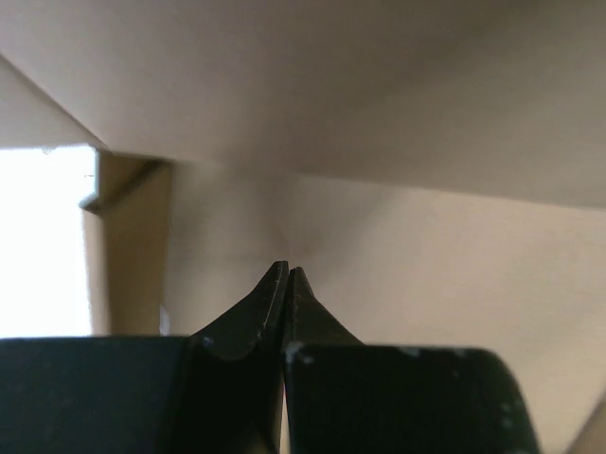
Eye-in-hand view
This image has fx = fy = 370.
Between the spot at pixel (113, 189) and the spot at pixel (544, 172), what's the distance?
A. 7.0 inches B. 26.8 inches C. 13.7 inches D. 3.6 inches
A
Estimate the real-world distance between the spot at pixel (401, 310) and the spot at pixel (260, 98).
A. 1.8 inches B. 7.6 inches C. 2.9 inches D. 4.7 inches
D
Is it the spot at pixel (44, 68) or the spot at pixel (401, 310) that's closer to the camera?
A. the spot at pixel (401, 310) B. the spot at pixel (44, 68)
B
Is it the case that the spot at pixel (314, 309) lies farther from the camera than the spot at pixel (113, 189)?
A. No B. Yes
A
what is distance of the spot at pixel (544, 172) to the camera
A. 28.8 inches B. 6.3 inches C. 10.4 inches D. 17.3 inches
B
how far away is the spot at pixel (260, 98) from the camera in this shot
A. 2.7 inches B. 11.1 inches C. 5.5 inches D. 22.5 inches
C
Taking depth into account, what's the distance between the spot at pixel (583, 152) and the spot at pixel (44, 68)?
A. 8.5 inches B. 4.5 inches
A
